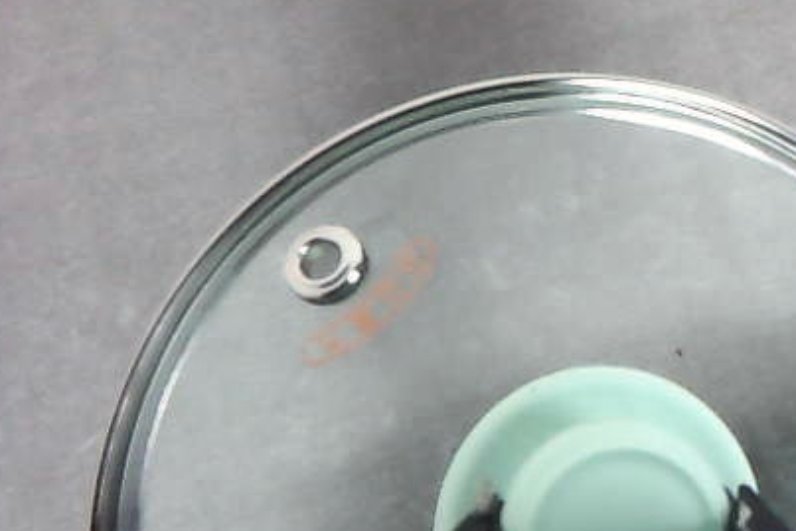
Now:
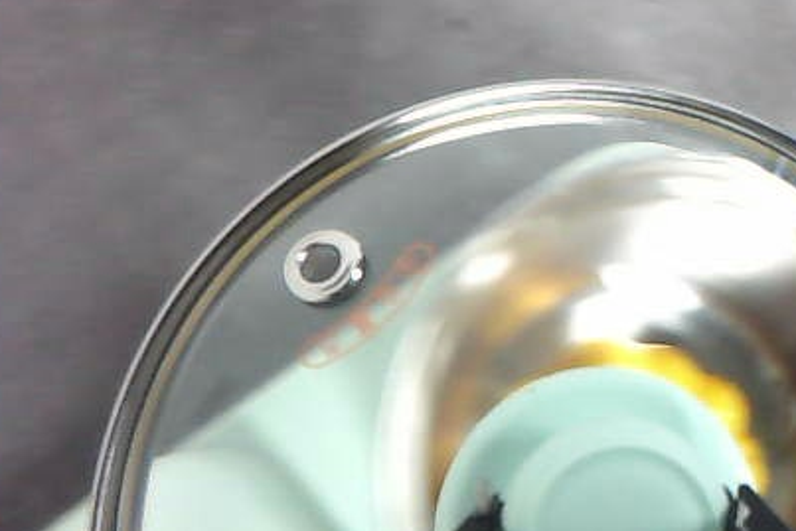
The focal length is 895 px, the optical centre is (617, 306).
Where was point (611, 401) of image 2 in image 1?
moved
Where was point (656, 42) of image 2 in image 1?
out of view
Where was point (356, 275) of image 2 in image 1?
moved
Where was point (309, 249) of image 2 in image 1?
moved
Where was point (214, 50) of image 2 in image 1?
out of view
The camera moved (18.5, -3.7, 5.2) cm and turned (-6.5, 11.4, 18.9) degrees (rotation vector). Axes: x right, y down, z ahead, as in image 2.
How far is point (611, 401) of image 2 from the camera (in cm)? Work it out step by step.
Same point in image 1: it moved, so can't triangulate
Estimated depth ~ 12.4 cm
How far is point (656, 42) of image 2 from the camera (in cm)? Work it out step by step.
Same point in image 1: out of view, so can't triangulate
Estimated depth ~ 39.9 cm
